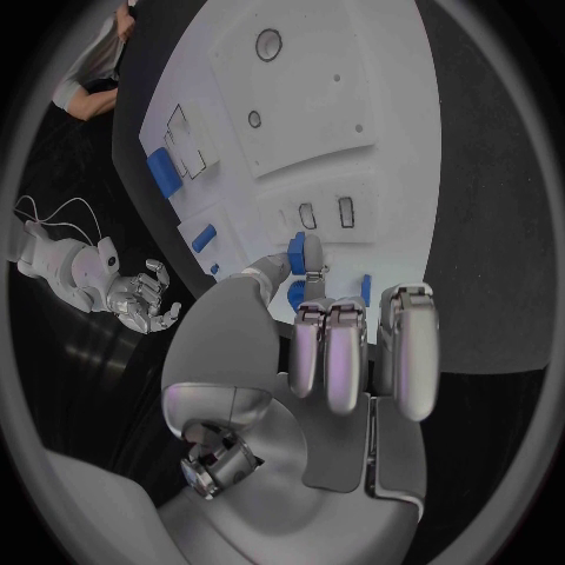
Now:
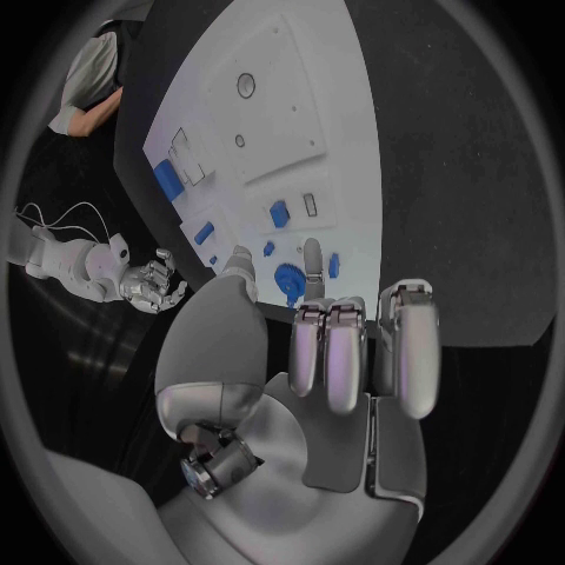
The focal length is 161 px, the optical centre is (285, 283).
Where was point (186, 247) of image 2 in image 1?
[185, 251]
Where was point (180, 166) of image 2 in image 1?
[178, 155]
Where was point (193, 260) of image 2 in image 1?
[193, 266]
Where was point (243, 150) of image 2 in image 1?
[258, 132]
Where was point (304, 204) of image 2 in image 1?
[338, 210]
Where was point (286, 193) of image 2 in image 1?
[314, 194]
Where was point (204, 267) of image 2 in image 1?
[205, 275]
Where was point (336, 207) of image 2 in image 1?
[378, 219]
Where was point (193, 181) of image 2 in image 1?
[192, 174]
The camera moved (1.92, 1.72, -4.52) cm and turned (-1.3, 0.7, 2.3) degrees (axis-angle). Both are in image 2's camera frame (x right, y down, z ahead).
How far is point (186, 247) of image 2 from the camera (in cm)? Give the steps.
In image 1: (185, 251)
Lens distortion: too large to triangulate
Depth ≈ 39.4 cm
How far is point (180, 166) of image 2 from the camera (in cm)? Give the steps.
In image 1: (178, 155)
Lens distortion: too large to triangulate
Depth ≈ 19.4 cm
